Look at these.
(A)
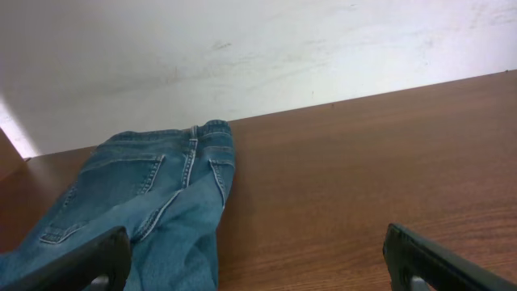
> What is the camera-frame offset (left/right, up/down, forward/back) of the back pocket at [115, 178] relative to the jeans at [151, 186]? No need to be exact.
Left 56 mm / up 9 mm / forward 13 mm.
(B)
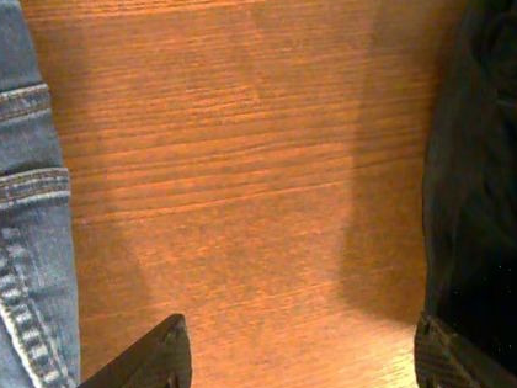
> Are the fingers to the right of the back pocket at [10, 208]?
Yes.
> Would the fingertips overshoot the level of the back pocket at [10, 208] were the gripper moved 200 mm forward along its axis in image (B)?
Yes.
